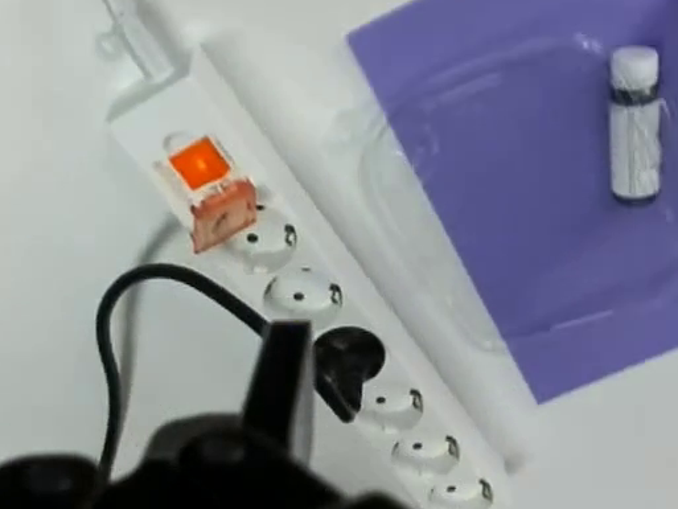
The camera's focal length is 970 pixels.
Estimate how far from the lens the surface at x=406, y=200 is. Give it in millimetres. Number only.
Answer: 509
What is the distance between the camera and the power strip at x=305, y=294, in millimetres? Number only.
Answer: 493
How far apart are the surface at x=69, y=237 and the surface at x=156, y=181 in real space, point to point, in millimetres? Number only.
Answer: 83
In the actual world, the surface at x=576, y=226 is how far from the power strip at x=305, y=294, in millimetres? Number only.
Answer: 151
